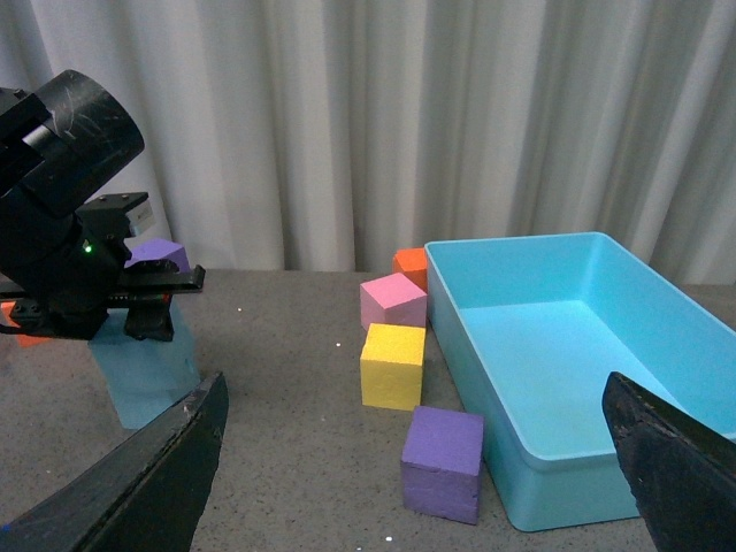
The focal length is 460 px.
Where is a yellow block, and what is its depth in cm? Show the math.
Location: (392, 359)
Edges: (388, 407), (394, 326)
Size in the image = √((394 - 388)² + (407 - 326)²) = 81 px
True size ≈ 8.1 cm
Distance = focal length · true size / size in the image = 460 · 8.1 / 81 = 46.0 cm
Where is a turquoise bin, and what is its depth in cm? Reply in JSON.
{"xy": [537, 315], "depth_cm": 60.6}
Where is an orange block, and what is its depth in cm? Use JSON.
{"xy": [409, 261], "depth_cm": 62.2}
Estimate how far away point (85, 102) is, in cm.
25.9
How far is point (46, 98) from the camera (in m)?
0.256
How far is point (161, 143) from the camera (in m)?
0.645
